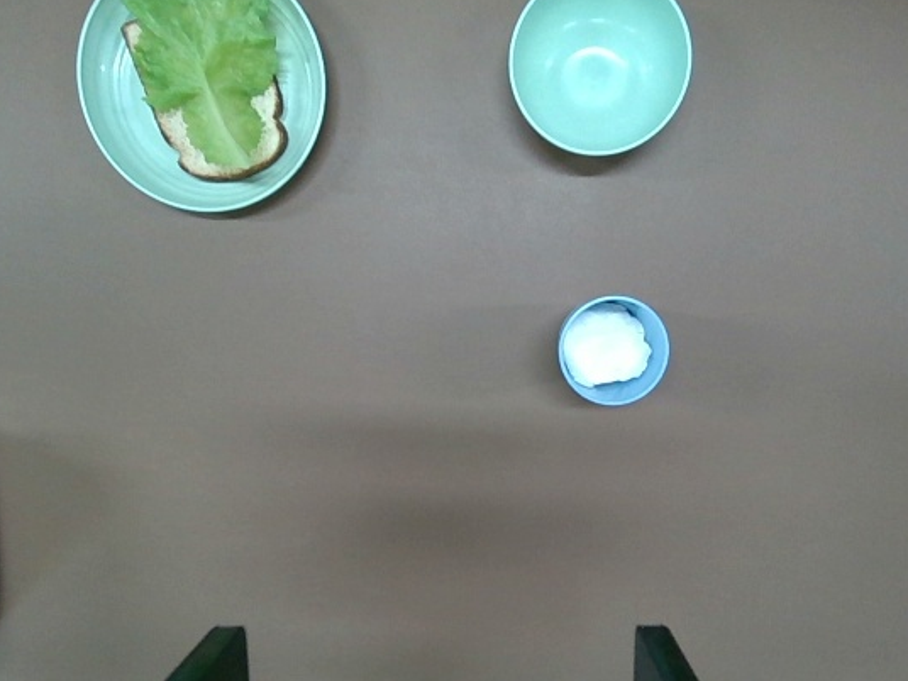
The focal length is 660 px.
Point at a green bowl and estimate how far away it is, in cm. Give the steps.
Pixel: (602, 44)
Endpoints: (509, 66), (690, 66)
Size in pixels = 690 - 509 = 181 px
True size: about 13.7 cm
Depth = focal length * true size / size in pixels = 660 * 13.7 / 181 = 50.0 cm
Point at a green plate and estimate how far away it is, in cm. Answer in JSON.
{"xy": [119, 117], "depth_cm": 54.1}
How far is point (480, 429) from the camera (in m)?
0.59
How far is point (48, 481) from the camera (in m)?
0.61
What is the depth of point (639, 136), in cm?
50.8
